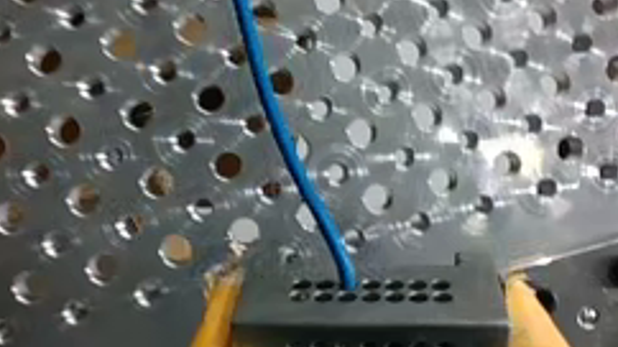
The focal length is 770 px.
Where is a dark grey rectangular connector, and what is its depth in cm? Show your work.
Position in the image: (417, 327)
Edge pixels: (233, 325), (506, 319)
Size in the image = sqrt((506 - 233)^2 + (325 - 319)^2) = 273 px
Real size: about 3.9 cm
Depth = focal length * real size / size in the image = 770 * 3.9 / 273 = 11.0 cm
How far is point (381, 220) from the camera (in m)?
0.23
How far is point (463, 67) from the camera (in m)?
0.23
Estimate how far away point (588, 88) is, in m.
0.23
